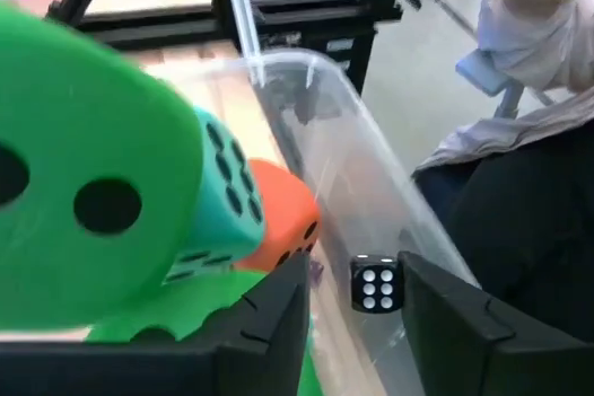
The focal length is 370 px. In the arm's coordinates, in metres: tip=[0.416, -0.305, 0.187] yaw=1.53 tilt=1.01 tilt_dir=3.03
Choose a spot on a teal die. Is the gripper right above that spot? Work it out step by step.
Teal die: at (225, 237)
Spot straight below the gripper: (356, 264)
Offset right in the picture ≈ -0.051 m
Offset up in the picture ≈ 0.041 m
Picture right, in the arm's axes = (cos(yaw), sin(yaw)) = (cos(1.53), sin(1.53)) = (0.041, 0.999)
Picture up, in the arm's axes = (-sin(yaw), cos(yaw)) = (-0.999, 0.041)
Move = offset right · picture right + offset up · picture up = -0.051 · (0.041, 0.999) + 0.041 · (-0.999, 0.041) = (-0.043, -0.049) m
Target = tip + move = (0.416, -0.305) + (-0.043, -0.049) = (0.373, -0.354) m
Length of the move = √((-0.043)² + (-0.049)²) = 0.065 m
Lined up (within 0.02 m)? 0.065 ≥ 0.02, so no
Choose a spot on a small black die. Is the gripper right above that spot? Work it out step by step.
Small black die: at (378, 283)
Spot straight below the gripper: (356, 264)
Offset right in the picture ≈ 0.005 m
Offset up in the picture ≈ -0.008 m
Picture right, in the arm's axes = (cos(yaw), sin(yaw)) = (cos(1.53), sin(1.53)) = (0.041, 0.999)
Picture up, in the arm's axes = (-sin(yaw), cos(yaw)) = (-0.999, 0.041)
Move = offset right · picture right + offset up · picture up = 0.005 · (0.041, 0.999) + (-0.008) · (-0.999, 0.041) = (0.008, 0.005) m
Target = tip + move = (0.416, -0.305) + (0.008, 0.005) = (0.424, -0.300) m
Length of the move = √(0.008² + 0.005²) = 0.009 m
Lined up (within 0.02 m)? 0.009 < 0.02, so yes
